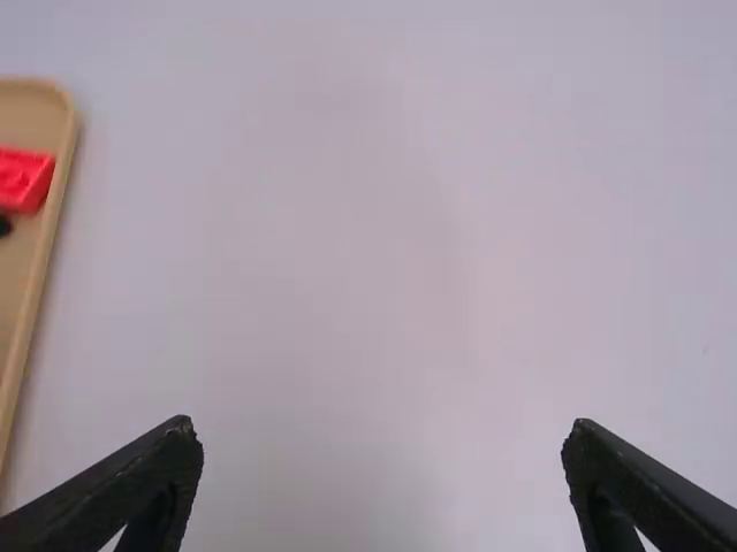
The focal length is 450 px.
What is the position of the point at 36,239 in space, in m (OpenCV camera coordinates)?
(-0.169, -0.020, 0.219)

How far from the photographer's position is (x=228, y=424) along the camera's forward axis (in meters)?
0.19

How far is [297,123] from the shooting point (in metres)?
0.27

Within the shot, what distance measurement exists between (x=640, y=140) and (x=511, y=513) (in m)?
0.23

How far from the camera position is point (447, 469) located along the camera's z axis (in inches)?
7.29

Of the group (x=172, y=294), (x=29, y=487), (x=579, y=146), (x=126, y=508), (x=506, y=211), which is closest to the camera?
(x=126, y=508)

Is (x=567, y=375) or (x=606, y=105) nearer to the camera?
(x=567, y=375)

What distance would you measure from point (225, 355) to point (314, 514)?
0.253ft

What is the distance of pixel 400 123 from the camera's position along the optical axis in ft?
0.89

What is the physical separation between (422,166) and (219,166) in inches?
4.46

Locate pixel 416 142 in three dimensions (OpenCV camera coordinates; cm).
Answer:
(2.2, -8.2, 26.5)

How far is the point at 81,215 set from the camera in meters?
0.23

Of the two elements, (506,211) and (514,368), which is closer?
(514,368)

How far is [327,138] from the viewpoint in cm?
26.2

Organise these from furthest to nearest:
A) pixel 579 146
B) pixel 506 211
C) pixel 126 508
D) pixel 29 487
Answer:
pixel 579 146 > pixel 506 211 > pixel 29 487 > pixel 126 508

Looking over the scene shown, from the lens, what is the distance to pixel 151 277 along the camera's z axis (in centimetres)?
21.5

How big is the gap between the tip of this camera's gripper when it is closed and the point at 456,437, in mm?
107

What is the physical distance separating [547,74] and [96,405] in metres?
0.32

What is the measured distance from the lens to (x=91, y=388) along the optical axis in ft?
0.62

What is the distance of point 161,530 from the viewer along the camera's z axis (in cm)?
8.1

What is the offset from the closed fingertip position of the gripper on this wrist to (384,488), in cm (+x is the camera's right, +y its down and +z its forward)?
(0.2, 4.9, 8.6)

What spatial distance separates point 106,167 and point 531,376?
245mm

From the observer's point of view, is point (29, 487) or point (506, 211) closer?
point (29, 487)

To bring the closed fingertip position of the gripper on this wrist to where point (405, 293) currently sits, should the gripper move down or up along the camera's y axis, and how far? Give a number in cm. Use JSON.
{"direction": "up", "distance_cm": 2.8}

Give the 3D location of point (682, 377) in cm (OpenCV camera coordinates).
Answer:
(14.3, 4.6, 21.0)

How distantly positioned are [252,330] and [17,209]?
134 millimetres

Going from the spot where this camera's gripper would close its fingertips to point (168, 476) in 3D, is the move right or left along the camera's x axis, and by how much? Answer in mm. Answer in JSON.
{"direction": "left", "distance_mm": 39}
